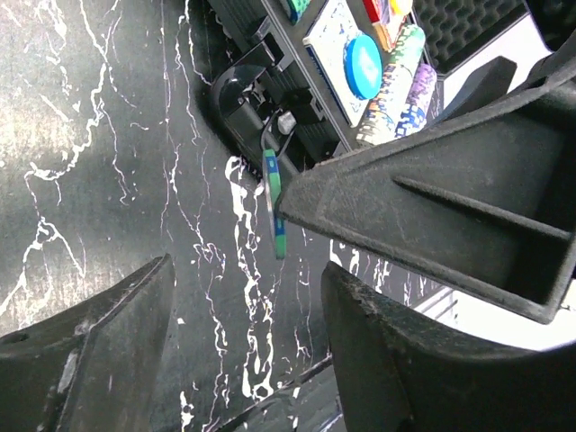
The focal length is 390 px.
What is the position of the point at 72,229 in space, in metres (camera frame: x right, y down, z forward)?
(-0.122, 0.007, 0.208)

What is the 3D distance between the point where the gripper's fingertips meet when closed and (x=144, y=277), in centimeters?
4.3

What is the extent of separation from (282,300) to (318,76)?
0.197 meters

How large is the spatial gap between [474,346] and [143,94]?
23.5 centimetres

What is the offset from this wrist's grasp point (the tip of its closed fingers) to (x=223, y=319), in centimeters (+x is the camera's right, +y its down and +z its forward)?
(-3.4, 6.3, 15.6)

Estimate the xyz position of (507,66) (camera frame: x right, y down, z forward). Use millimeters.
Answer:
(94, -64, 176)

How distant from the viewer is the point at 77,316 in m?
0.084

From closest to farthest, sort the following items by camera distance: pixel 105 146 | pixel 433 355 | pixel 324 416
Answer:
pixel 433 355, pixel 105 146, pixel 324 416

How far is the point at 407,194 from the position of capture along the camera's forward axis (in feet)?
0.395

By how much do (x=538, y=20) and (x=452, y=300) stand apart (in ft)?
2.226

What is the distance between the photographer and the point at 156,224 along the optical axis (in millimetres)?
253

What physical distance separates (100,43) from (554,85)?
221 millimetres

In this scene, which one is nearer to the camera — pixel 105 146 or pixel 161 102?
pixel 105 146

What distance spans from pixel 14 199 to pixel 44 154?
28 mm

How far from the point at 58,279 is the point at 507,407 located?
0.217 metres

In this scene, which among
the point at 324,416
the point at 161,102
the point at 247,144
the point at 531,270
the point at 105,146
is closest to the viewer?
the point at 531,270

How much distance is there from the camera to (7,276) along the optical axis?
0.183 metres

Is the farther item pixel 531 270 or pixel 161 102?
pixel 161 102

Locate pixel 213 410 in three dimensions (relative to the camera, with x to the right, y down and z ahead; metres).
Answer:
(-0.058, 0.153, 0.298)

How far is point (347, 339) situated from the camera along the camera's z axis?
11.2 centimetres

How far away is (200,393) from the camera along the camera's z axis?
0.941 feet

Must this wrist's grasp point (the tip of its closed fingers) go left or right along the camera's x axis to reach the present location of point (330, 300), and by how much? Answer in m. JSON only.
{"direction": "right", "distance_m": 0.031}

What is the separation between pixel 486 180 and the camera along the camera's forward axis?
0.403 ft

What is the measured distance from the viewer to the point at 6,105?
18.1cm

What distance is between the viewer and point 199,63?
0.913 feet

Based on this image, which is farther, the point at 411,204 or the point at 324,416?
the point at 324,416

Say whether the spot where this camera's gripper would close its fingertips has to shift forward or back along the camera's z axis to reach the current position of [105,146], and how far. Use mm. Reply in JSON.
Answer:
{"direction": "forward", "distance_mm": 75}
